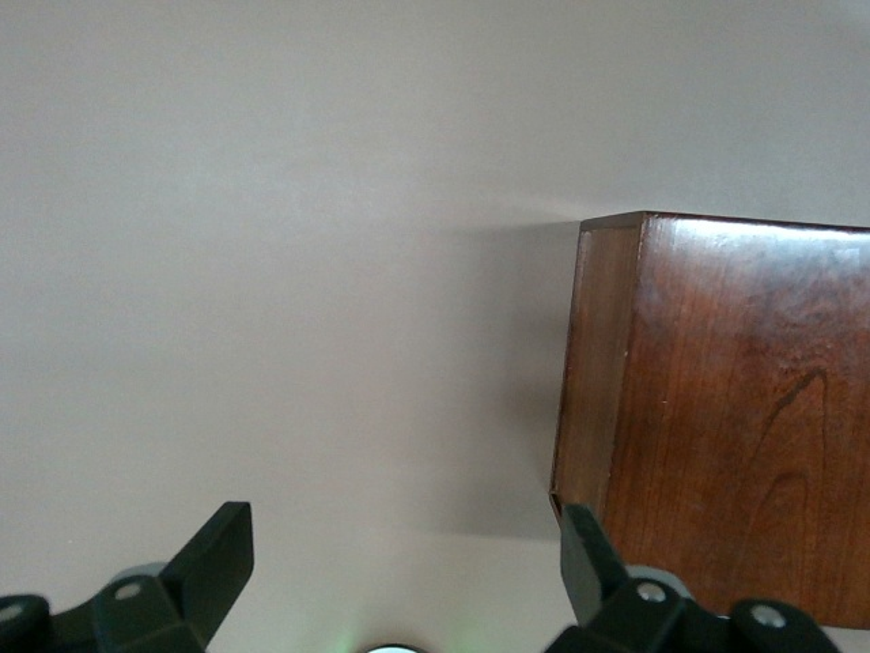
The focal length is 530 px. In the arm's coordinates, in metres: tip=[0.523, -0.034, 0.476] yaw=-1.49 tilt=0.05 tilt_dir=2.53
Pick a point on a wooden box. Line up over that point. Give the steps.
Wooden box: pixel (714, 441)
Spot straight below the gripper: (444, 332)
Gap right in the picture ~ 0.228 m
Gap up in the picture ~ -0.068 m
Picture right, in the arm's axes = (cos(yaw), sin(yaw)) = (cos(-1.49), sin(-1.49)) = (0.081, -0.997)
Picture up, in the arm's axes = (-sin(yaw), cos(yaw)) = (0.997, 0.081)
Move = gap right * picture right + gap up * picture up = 0.228 * (0.081, -0.997) + (-0.068) * (0.997, 0.081) = (-0.049, -0.233) m
Goal = tip + move = (0.523, -0.034) + (-0.049, -0.233) = (0.474, -0.267) m
Distance to move = sqrt((-0.049)**2 + (-0.233)**2) = 0.238 m
Already lined up (within 0.02 m)? 0.238 >= 0.02, so no
